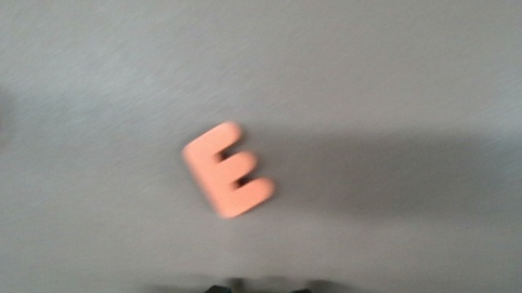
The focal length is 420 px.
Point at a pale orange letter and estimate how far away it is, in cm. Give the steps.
Position in the image: (217, 174)
Edges: (206, 133), (250, 207)
Apparent span = sqrt((250 - 206)**2 + (207 - 133)**2) = 86 px
Real span ~ 3.1 cm
Depth = focal length * real span / apparent span = 420 * 3.1 / 86 = 15.1 cm
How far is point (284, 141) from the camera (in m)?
0.157
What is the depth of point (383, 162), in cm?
15.7
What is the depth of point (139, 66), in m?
0.155
